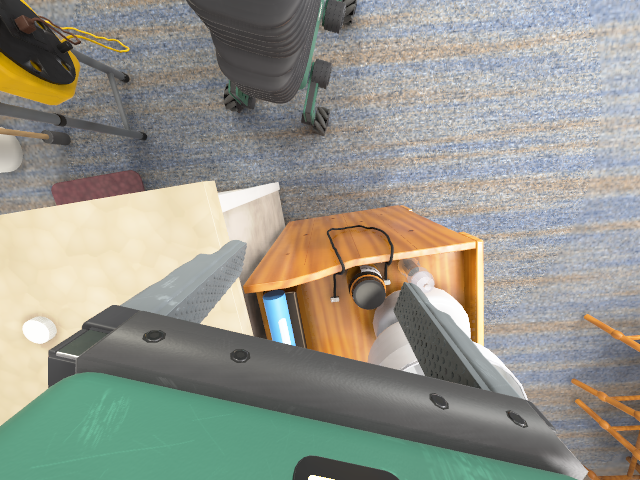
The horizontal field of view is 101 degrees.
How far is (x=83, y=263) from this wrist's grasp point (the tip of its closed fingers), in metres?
0.54

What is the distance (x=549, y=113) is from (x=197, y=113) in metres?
1.68

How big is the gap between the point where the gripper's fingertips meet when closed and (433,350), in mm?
83

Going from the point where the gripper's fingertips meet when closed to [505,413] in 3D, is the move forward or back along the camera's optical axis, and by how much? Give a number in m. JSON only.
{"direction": "back", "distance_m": 0.117}

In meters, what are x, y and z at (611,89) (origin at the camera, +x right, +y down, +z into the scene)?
(1.348, -0.696, 1.214)

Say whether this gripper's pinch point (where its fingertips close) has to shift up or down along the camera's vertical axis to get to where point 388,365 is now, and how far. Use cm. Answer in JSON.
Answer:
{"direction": "down", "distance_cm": 21.3}

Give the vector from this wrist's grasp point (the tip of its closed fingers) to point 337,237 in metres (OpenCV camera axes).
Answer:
(0.057, -0.035, 0.689)

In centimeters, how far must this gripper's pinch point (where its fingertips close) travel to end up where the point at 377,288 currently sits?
45.1

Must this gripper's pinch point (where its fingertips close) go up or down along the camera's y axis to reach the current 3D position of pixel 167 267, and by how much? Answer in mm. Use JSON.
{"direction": "down", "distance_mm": 25}

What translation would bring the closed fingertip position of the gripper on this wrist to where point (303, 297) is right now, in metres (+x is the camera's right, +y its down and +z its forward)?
(-0.048, 0.136, 0.560)

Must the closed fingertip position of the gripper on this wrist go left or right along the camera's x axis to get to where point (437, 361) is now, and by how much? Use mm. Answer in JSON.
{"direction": "right", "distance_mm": 53}

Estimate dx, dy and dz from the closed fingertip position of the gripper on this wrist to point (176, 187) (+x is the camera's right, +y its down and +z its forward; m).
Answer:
(-0.250, -0.117, 0.271)

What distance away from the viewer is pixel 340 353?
0.79 m

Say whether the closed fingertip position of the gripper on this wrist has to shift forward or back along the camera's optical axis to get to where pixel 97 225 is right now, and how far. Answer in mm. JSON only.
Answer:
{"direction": "forward", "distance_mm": 291}

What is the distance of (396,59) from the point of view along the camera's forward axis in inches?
47.28

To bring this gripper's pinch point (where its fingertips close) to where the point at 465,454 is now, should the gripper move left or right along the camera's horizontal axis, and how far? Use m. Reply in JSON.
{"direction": "right", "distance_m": 0.028}

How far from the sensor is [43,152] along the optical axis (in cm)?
133.6

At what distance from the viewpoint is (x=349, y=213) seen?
1.29 meters

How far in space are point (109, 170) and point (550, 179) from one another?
224.3cm

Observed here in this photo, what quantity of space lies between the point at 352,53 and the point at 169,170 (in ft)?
3.46
